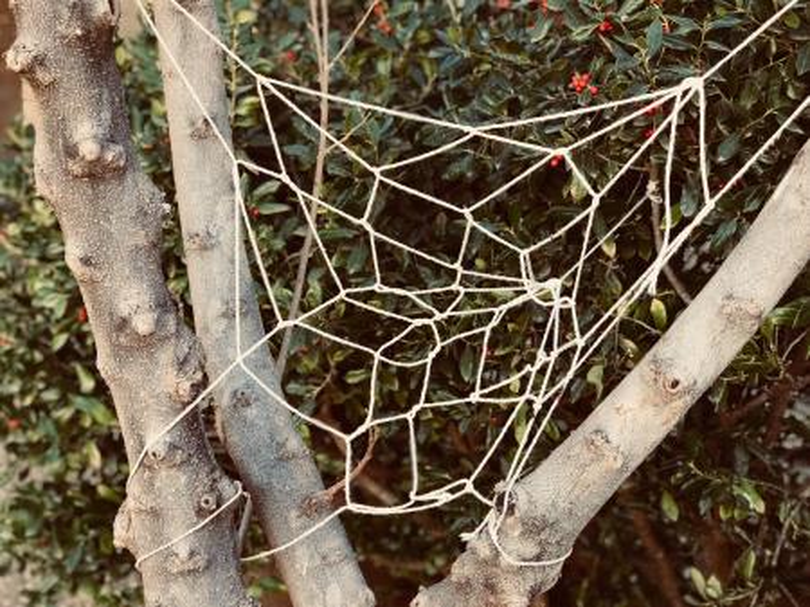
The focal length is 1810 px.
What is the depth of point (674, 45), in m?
1.370
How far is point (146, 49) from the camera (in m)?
1.699
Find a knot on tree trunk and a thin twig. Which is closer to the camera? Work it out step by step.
Knot on tree trunk: pixel (96, 159), depth ~ 122.5 cm
Thin twig: pixel (657, 236), depth ~ 138.9 cm
Comparison: 122.5 < 138.9
Answer: knot on tree trunk
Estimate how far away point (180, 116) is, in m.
1.328
